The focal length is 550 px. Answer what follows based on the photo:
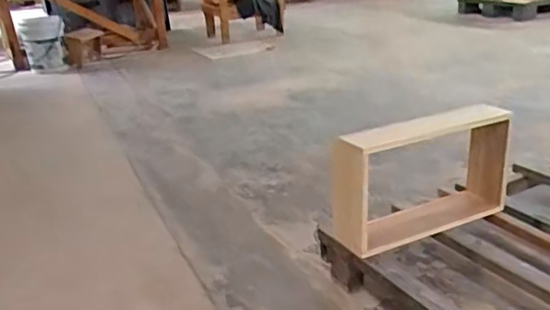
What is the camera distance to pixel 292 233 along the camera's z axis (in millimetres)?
1520

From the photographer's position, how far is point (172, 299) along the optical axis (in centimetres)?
125.1

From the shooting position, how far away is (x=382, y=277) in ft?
3.710

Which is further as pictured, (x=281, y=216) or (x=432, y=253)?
(x=281, y=216)

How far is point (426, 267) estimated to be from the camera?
136.6 cm

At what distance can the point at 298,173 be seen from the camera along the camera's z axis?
6.104 ft

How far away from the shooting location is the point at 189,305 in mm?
1253

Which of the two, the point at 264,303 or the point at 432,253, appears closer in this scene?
the point at 264,303

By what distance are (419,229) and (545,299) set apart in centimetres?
29.5

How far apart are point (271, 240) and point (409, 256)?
37.3 cm

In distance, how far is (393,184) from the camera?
185.4 centimetres

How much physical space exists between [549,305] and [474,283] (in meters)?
0.181

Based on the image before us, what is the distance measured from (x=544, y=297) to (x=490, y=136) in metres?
0.402

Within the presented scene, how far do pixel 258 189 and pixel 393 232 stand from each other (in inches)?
24.44

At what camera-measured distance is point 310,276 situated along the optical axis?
1.369 m

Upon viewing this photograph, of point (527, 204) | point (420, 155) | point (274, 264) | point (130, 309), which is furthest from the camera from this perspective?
point (420, 155)

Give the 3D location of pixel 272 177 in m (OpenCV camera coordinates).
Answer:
(-0.008, 0.077, 1.865)

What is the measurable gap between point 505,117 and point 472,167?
0.599 ft

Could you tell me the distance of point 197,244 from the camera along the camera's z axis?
1575mm

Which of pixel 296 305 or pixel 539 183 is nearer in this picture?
pixel 296 305

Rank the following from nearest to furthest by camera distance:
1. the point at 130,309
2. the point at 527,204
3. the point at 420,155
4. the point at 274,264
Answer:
the point at 130,309
the point at 274,264
the point at 527,204
the point at 420,155

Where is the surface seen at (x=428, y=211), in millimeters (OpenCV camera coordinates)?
(381, 141, 1351)

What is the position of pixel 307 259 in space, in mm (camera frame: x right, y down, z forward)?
(85, 273, 1421)
